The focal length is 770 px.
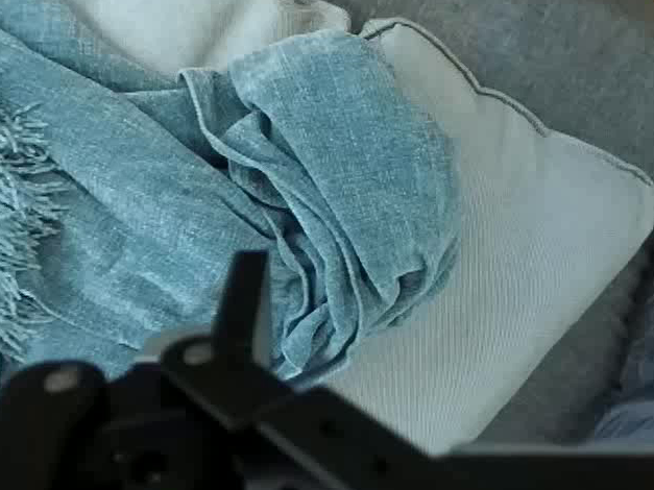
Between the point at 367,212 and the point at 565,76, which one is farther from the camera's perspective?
the point at 565,76

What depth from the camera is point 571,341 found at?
941 mm

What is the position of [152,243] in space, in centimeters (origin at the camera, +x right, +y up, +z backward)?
(-12.8, 0.2, -56.6)

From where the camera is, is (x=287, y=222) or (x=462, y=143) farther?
(x=462, y=143)

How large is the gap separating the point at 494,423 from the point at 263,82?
0.63 metres

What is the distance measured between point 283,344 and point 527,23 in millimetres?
465

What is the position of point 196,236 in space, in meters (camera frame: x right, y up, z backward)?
(-0.094, 0.007, -0.552)

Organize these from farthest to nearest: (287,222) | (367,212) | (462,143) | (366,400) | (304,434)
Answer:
(366,400) > (462,143) > (287,222) > (367,212) > (304,434)

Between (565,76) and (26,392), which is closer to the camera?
(26,392)

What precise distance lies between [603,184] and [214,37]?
0.40 metres

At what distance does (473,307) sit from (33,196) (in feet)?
1.28

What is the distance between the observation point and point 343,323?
1.840ft

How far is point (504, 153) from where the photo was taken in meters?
0.70

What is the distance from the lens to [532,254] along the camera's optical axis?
28.06 inches

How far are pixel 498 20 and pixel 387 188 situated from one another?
1.213ft

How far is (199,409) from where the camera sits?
0.11 m

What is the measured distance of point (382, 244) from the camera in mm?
530

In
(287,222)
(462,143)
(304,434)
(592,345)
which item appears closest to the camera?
(304,434)

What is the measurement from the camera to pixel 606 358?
3.116ft

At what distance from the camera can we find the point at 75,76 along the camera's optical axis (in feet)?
1.79

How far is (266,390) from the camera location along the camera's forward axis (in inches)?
4.19

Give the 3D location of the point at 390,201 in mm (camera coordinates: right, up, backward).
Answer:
(44, 30, -531)

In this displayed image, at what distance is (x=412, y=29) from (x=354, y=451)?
2.002ft
